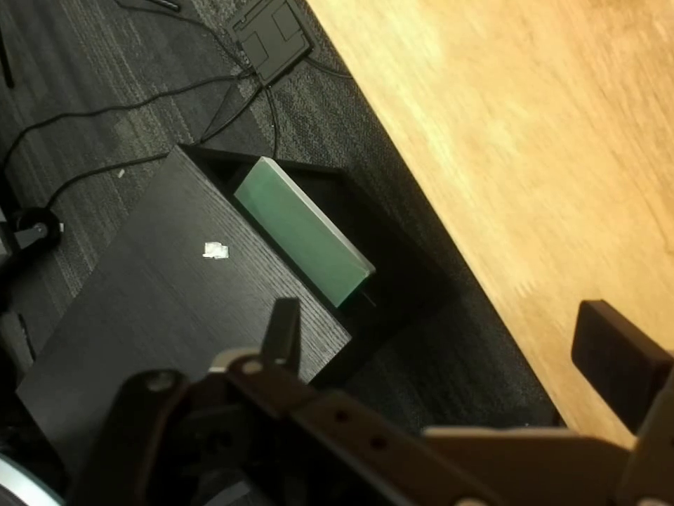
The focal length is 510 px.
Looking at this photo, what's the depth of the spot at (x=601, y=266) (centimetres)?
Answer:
22.2 cm
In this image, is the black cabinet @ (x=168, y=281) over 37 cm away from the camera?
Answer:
Yes
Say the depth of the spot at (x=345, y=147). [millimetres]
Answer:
1042 mm
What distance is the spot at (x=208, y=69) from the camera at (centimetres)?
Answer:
115.8 cm
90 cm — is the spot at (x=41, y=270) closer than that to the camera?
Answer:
No
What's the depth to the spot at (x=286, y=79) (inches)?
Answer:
42.5 in
